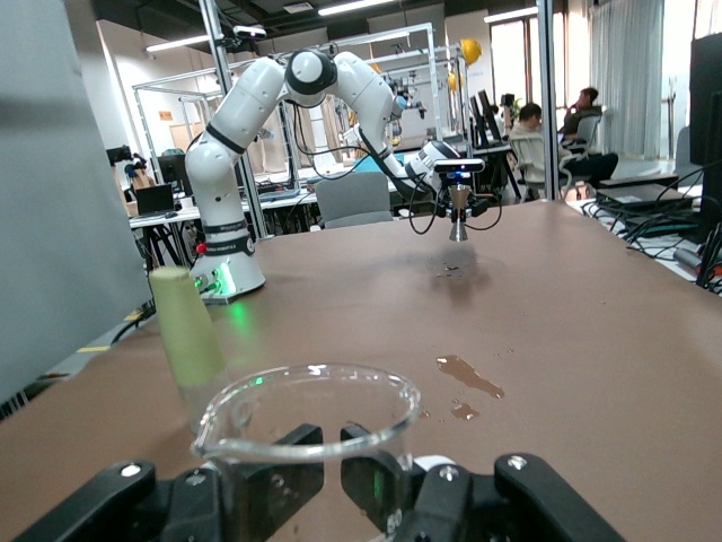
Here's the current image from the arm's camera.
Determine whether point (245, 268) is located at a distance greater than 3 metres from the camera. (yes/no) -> no
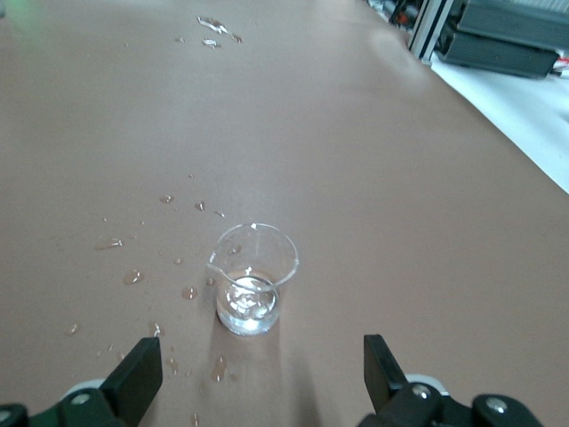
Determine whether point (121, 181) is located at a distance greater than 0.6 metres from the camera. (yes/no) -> no
